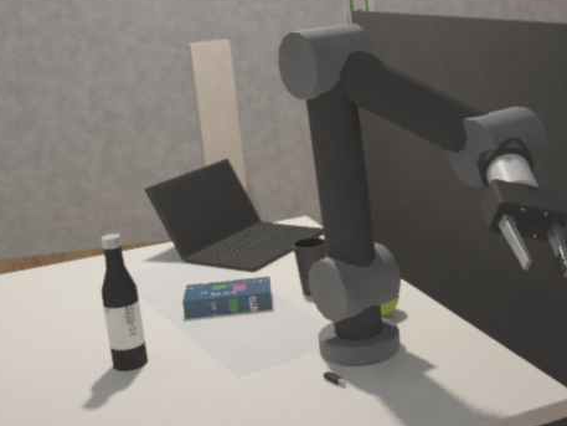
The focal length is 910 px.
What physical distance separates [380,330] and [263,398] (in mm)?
235

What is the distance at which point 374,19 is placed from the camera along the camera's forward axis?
7.124 ft

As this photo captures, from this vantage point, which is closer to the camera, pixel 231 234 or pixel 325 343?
pixel 325 343

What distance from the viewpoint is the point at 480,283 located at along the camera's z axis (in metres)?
1.898

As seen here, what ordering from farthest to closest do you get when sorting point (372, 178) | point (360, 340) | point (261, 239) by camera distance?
point (372, 178), point (261, 239), point (360, 340)

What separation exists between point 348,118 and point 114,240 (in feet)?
1.435

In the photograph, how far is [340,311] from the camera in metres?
1.463

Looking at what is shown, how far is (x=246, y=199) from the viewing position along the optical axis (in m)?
2.316

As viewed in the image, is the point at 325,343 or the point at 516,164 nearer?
the point at 516,164

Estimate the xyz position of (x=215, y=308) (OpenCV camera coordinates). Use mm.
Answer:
(-131, 184, 1763)

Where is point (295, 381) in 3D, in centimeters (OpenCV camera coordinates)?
(2.0, 27.0, 145.5)

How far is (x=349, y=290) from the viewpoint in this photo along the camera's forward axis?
4.733 ft

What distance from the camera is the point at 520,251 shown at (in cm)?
115.5

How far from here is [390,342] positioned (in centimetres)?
148.8

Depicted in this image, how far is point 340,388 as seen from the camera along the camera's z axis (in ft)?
4.649

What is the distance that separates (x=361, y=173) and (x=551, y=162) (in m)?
0.369

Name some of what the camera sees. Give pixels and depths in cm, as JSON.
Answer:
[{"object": "cup", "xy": [307, 256], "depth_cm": 178.1}, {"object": "box", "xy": [227, 297], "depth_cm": 175.7}, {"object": "laptop", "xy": [221, 221], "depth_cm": 222.2}, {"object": "bottle", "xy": [122, 309], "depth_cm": 153.6}]

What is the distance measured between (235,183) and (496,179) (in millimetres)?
1144
